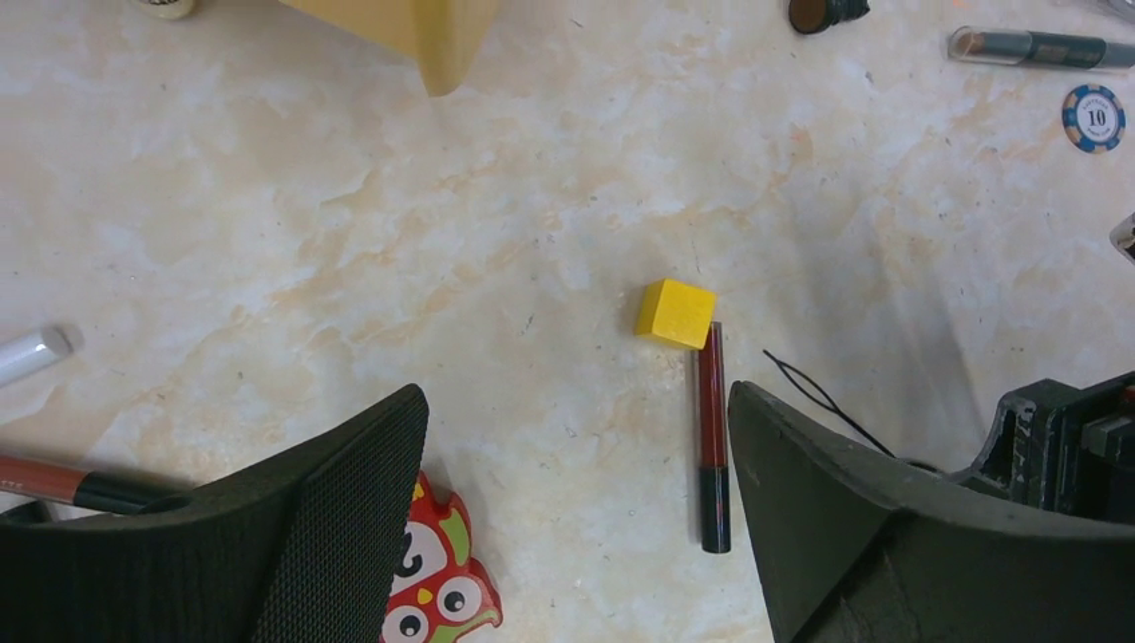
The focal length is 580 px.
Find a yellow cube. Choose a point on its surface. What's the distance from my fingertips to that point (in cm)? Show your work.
Where the fingertips would meet: at (577, 397), depth ≈ 14.9 cm
Yellow cube: at (675, 315), depth ≈ 24.7 cm
Ahead = object depth − fingertip depth = 24.7 − 14.9 = 9.8 cm
Right of the fingertips ≈ 4.2 cm
Down from the fingertips ≈ -2.2 cm
Straight-line distance = √(ahead² + right² + down²) = √(9.8² + 4.2² + (-2.2)²) = 10.9 cm
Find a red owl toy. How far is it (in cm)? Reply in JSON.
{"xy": [443, 595], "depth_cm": 22.9}
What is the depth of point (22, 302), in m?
0.224
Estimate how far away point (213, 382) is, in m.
0.235
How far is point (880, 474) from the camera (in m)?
0.086
